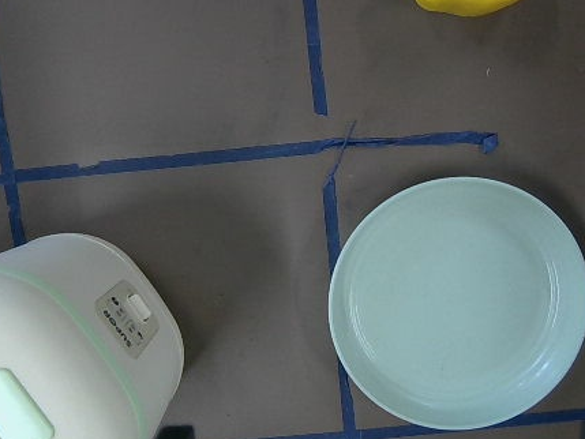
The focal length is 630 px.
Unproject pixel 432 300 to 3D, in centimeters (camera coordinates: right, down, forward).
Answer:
(11.1, 6.4, 49.2)

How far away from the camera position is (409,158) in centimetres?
48.2

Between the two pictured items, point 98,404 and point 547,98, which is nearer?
point 98,404

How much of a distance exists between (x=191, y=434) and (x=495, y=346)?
396 millimetres

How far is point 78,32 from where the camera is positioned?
0.481 m

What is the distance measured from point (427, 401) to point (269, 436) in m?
0.134

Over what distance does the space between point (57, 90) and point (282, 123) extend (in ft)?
0.564

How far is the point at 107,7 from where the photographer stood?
0.477 m

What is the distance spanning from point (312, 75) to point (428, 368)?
9.77 inches

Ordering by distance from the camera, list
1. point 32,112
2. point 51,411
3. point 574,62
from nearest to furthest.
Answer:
point 51,411, point 574,62, point 32,112

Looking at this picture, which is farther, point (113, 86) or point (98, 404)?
point (113, 86)

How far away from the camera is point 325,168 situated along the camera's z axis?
19.20 inches

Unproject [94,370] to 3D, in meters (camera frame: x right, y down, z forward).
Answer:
(-0.105, 0.081, 0.349)

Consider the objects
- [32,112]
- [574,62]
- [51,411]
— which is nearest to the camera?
[51,411]

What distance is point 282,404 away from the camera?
0.523 meters

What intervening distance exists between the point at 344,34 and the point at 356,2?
25mm

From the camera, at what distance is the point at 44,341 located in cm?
33.9

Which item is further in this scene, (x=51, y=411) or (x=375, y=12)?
(x=375, y=12)

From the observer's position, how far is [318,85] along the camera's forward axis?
47.7 cm

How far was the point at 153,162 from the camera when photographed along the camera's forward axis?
0.495 metres

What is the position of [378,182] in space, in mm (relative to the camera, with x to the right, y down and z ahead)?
(67, -29, 487)

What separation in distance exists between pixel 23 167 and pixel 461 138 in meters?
0.338

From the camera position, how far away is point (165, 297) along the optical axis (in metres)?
0.514
